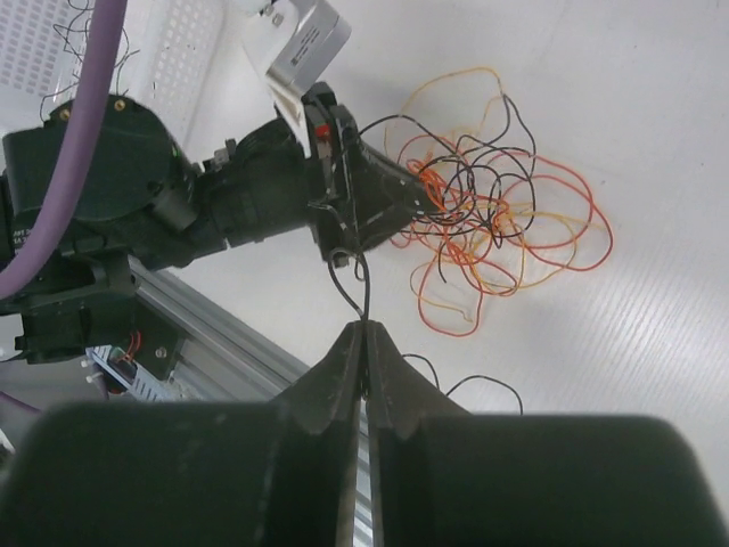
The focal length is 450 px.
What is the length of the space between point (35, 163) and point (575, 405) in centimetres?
38.1

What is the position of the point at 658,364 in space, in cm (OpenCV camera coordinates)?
(21.5, 6.8, 32.3)

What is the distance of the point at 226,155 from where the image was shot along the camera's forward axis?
0.261 m

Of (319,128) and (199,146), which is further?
(199,146)

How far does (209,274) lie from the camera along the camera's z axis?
50.6 cm

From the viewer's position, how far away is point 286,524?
34 mm

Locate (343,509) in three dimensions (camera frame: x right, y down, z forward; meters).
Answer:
(-0.003, 0.035, 0.065)

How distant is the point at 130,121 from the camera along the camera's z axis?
7.97 inches

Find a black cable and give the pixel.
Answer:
(344,279)

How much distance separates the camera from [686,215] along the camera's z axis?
31.9 cm

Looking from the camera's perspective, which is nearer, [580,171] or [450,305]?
[580,171]

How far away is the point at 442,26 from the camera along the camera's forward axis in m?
0.398

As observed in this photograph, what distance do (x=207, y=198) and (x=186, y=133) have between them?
1.037 ft

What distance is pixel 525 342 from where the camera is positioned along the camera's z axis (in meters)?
0.363

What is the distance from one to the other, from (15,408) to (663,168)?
0.809 metres

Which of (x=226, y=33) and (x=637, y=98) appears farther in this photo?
(x=226, y=33)

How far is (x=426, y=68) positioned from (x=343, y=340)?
1.159 feet

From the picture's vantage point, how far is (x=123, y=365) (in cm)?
56.2
